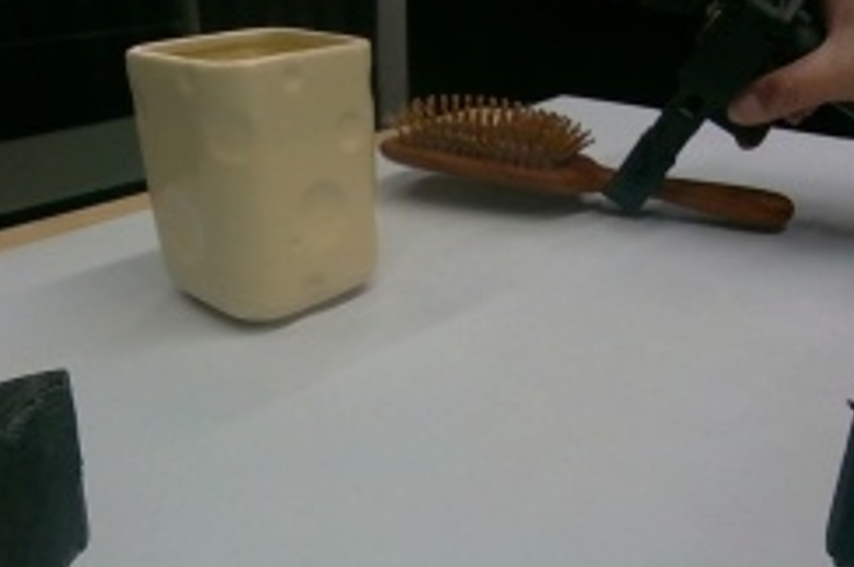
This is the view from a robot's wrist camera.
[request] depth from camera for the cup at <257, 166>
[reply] 29.5 centimetres.
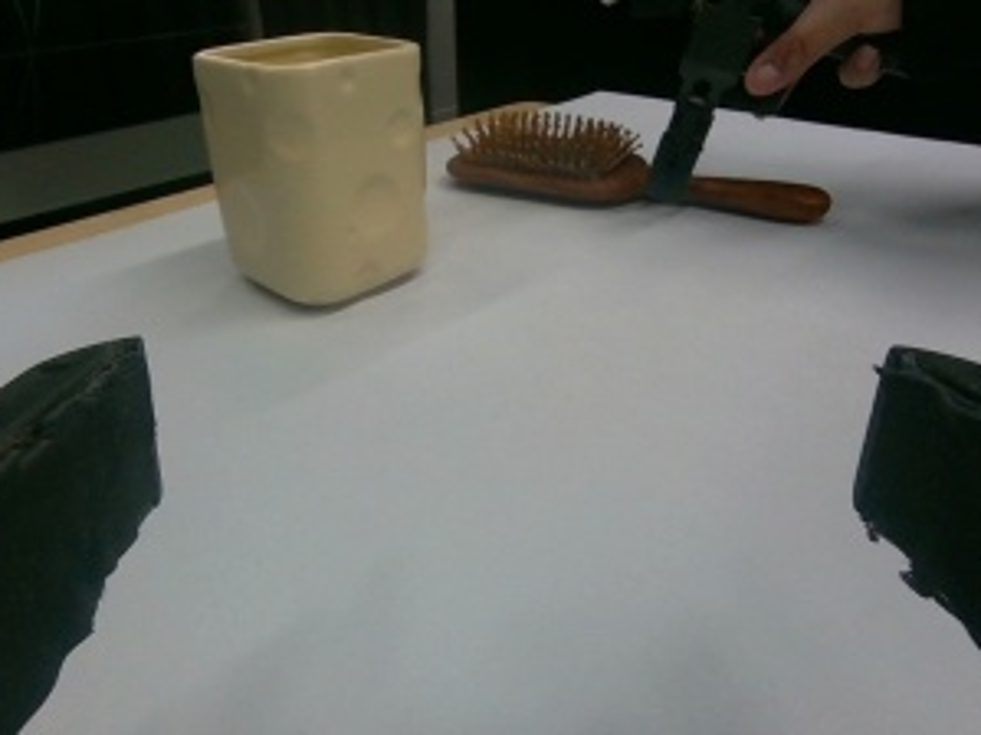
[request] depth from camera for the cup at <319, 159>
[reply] 29.8 centimetres.
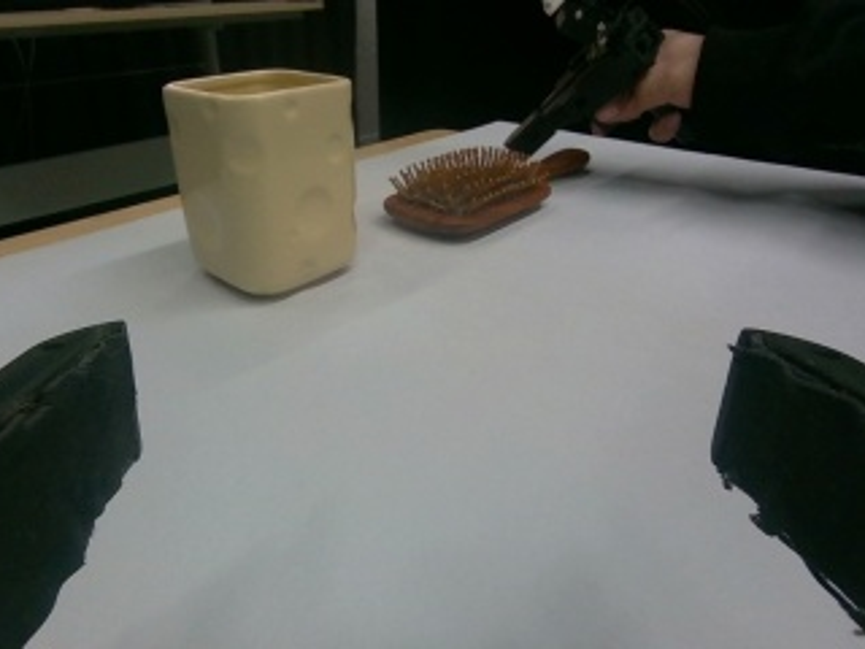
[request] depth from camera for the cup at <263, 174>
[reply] 29.5 centimetres.
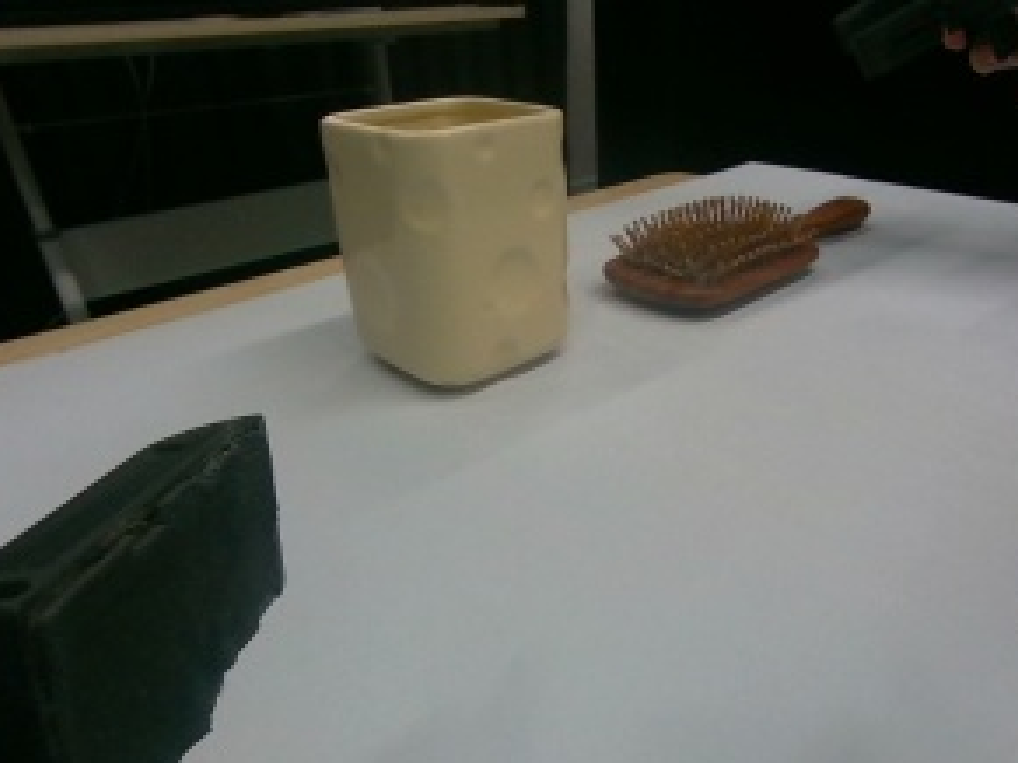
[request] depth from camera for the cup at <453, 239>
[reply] 29.9 centimetres.
